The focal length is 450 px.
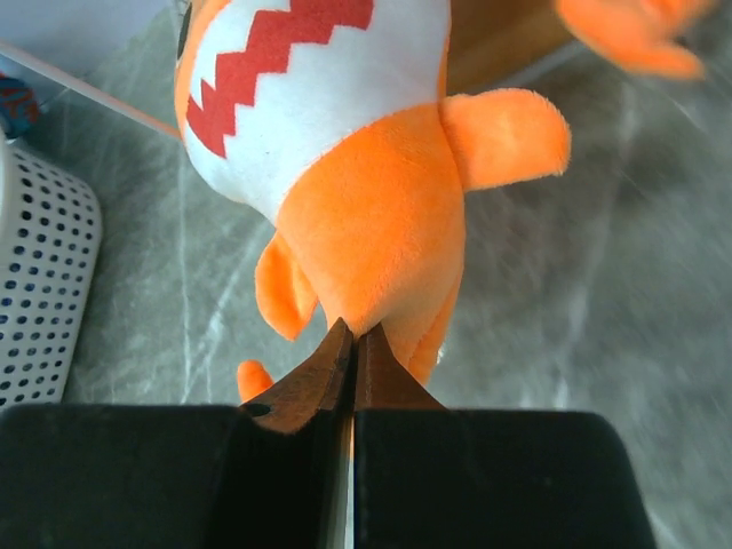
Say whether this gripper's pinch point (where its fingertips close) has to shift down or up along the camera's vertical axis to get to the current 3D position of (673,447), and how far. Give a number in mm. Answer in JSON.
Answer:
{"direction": "down", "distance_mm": 55}

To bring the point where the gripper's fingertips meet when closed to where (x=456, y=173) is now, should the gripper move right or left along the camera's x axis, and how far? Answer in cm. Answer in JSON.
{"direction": "right", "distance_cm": 3.0}

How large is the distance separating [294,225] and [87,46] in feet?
1.229

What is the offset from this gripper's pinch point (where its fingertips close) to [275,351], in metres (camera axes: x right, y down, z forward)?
(-0.056, 0.030, 0.128)

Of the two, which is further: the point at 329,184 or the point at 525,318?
the point at 525,318

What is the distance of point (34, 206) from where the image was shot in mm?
296

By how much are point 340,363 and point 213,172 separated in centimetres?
9.6

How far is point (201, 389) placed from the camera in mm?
298

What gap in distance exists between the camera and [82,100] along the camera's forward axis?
402 millimetres

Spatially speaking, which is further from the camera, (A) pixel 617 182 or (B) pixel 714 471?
(A) pixel 617 182

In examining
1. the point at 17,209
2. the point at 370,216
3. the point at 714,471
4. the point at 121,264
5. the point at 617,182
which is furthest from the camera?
the point at 121,264

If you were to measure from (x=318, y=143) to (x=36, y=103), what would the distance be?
0.439 metres

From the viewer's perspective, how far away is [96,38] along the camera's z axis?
37.6 cm

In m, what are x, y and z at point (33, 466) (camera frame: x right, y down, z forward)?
(-0.024, 0.013, 0.031)

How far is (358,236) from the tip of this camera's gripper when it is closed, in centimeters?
3.6

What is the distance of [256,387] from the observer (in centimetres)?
16.6

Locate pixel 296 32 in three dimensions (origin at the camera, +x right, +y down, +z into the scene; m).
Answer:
(-0.023, -0.069, 0.129)

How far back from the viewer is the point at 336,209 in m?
0.130

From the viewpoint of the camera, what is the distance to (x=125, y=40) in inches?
15.04

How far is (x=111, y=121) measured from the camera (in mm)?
378

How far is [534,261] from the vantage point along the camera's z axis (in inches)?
8.65

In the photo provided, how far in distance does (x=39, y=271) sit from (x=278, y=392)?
0.307 metres

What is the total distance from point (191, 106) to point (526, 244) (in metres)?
0.160

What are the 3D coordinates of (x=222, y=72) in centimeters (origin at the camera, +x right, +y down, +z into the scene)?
(-4.7, -6.1, 13.7)

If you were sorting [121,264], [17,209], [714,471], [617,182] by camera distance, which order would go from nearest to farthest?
[714,471]
[617,182]
[17,209]
[121,264]

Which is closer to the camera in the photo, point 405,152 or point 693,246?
point 405,152

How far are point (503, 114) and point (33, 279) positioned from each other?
1.058ft
